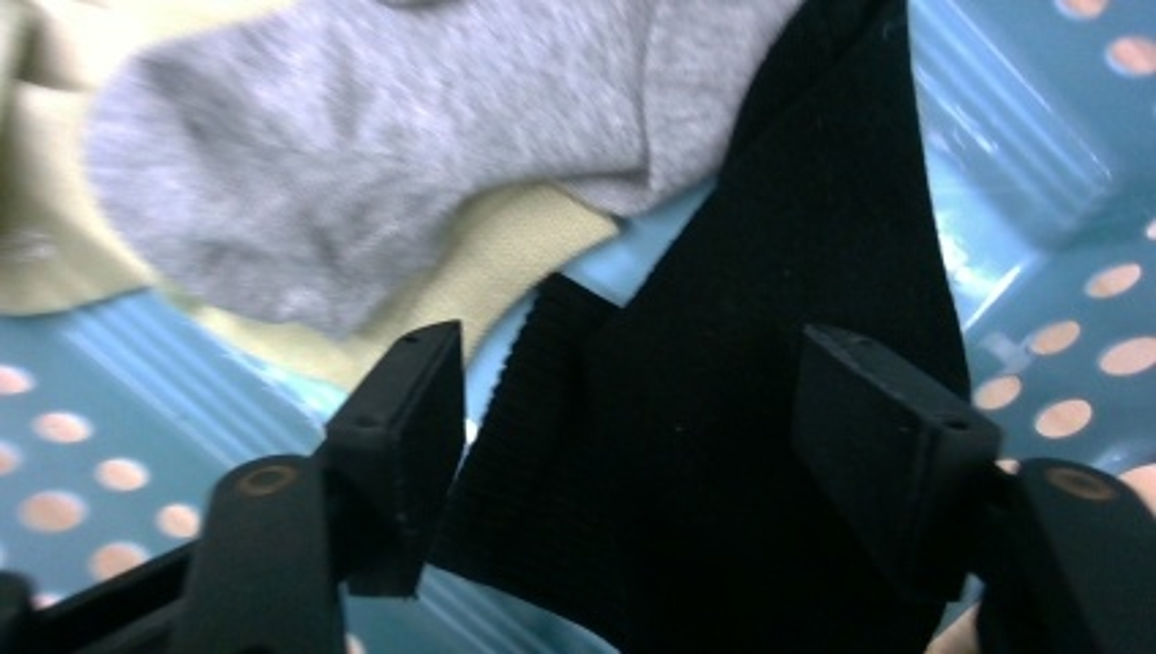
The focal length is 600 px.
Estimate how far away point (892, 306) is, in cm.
10.5
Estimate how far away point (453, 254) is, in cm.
12.6
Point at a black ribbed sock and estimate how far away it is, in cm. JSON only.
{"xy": [710, 461], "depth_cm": 11.4}
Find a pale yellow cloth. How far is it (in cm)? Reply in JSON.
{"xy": [511, 252], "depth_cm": 12.6}
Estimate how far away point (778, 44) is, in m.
0.113
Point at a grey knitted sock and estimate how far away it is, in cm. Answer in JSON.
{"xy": [366, 175], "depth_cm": 10.7}
